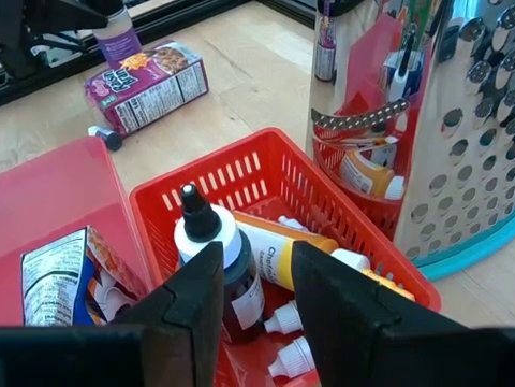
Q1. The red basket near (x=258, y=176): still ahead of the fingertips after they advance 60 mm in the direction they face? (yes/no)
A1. Yes

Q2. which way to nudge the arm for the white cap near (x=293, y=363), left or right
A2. Right

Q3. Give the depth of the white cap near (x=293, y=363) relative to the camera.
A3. 173 mm

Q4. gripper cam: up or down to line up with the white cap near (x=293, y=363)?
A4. Down

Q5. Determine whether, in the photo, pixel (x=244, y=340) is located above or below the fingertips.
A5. Below

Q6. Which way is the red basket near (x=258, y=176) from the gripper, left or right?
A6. Right

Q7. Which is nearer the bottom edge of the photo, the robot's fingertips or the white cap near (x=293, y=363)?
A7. The white cap near (x=293, y=363)

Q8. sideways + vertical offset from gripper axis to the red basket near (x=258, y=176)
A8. 16 mm right / 21 mm down

